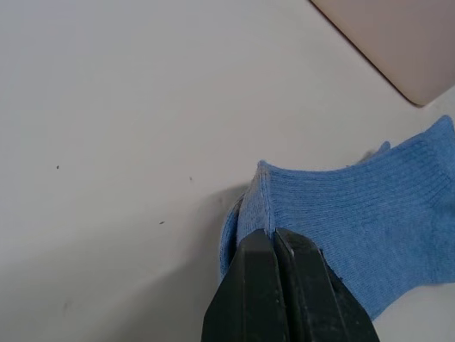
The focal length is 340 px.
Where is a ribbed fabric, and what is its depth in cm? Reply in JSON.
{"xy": [400, 220], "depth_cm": 18.5}
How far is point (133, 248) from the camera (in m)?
0.126
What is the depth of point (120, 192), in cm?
13.7
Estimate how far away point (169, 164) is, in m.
0.156
